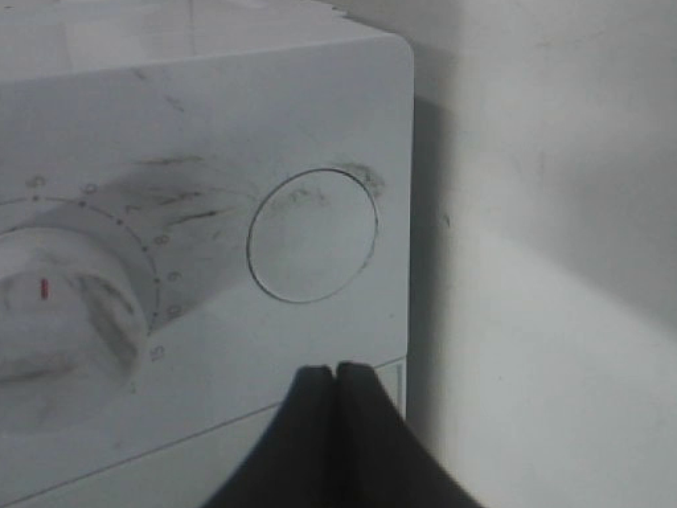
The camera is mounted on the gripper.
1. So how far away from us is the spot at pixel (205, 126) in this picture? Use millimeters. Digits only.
139
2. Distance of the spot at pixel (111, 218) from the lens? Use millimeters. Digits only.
136
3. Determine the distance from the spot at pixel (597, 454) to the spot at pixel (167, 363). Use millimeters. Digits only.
104
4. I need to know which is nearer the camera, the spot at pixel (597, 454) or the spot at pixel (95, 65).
spot at pixel (95, 65)
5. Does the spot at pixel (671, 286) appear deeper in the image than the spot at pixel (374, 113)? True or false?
False
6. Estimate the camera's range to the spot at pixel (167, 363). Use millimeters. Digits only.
156
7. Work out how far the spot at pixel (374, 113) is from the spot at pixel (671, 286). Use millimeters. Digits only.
74
